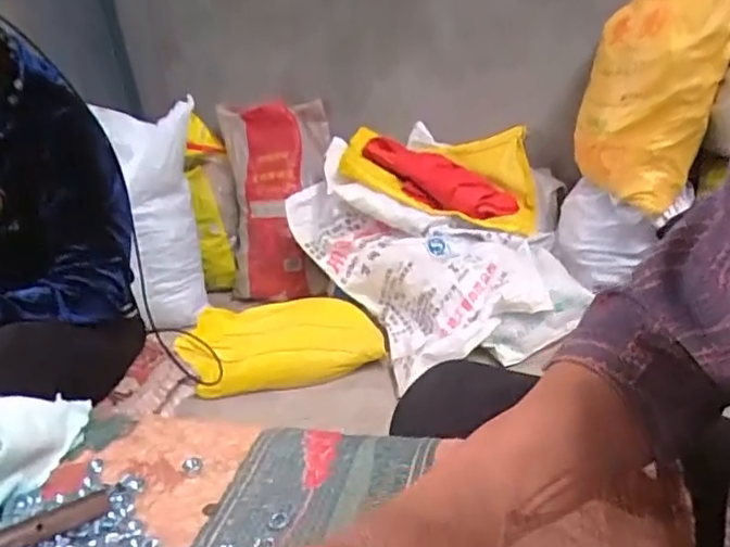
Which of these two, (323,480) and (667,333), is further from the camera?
(323,480)

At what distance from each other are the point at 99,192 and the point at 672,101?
1328 mm

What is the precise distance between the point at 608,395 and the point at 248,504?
9.51 inches

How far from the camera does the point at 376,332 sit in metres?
1.511

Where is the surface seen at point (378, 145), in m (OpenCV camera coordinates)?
(0.039, -0.369, 1.777)

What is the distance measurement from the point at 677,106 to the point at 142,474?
1501mm

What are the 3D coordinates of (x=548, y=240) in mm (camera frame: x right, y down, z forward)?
(527, -95, 1767)

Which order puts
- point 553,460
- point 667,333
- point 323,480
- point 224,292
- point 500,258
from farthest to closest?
1. point 224,292
2. point 500,258
3. point 323,480
4. point 667,333
5. point 553,460

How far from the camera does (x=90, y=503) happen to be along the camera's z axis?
392mm

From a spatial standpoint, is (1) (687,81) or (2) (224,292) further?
(2) (224,292)

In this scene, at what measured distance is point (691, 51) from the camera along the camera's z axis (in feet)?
4.851

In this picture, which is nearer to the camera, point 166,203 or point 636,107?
point 636,107

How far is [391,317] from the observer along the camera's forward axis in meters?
1.654

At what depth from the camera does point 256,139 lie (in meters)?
2.052

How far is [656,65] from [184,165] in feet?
4.483

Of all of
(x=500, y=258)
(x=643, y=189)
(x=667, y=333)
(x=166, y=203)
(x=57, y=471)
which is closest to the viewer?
(x=667, y=333)

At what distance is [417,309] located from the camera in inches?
62.74

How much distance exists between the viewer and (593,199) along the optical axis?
5.482 ft

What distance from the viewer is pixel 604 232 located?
1623mm

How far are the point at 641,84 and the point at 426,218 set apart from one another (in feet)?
2.099

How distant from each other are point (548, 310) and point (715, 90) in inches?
27.10

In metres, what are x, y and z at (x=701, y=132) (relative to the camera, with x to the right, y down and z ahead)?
(0.835, -0.349, 1.525)

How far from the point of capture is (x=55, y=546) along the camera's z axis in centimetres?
37.3
